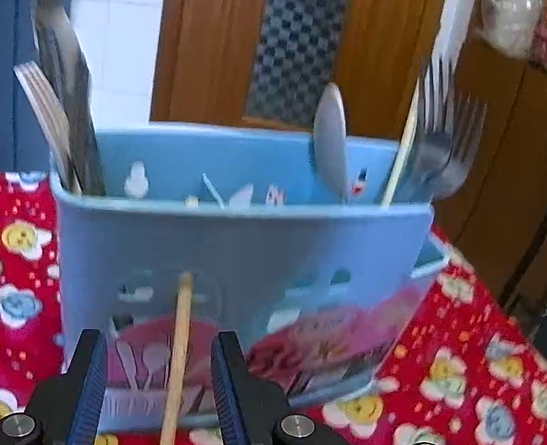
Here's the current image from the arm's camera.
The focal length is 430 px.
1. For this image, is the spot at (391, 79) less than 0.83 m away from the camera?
no
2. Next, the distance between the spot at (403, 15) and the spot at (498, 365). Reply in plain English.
They're about 1.249 m apart.
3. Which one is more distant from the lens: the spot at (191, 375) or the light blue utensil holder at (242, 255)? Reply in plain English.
The spot at (191, 375) is the farther one.
